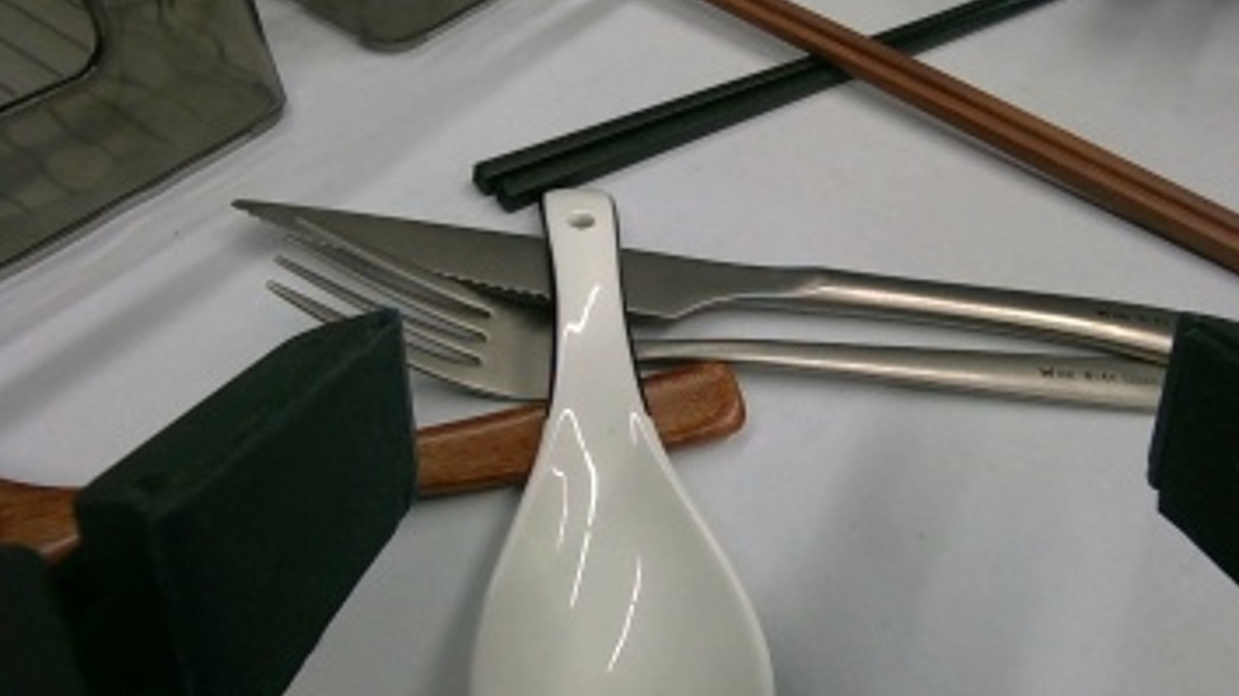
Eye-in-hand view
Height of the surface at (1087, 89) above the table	0.0 cm.
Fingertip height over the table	4.5 cm.
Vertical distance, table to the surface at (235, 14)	3.1 cm.
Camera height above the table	13.5 cm.
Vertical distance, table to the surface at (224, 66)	2.1 cm.
